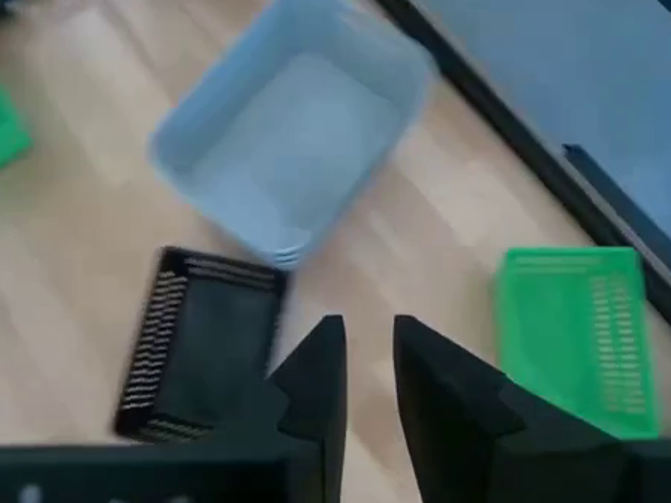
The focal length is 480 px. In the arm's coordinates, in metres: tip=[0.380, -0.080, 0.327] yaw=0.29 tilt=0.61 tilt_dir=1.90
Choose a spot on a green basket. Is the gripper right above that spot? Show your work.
Green basket: at (577, 340)
Spot straight below the gripper: (343, 370)
Gap right in the image ≈ 0.213 m
Gap up in the image ≈ 0.027 m
Image right, in the arm's axes = (cos(yaw), sin(yaw)) = (cos(0.29), sin(0.29)) = (0.958, 0.286)
Image up, in the arm's axes = (-sin(yaw), cos(yaw)) = (-0.286, 0.958)
Move = gap right × image right + gap up × image up = 0.213 × (0.958, 0.286) + 0.027 × (-0.286, 0.958) = (0.196, 0.087) m
New position = tip + move = (0.380, -0.080) + (0.196, 0.087) = (0.576, 0.007) m
Length of the move = √(0.196² + 0.087²) = 0.214 m
Lined up (within 0.02 m)? 0.214 ≥ 0.02, so no
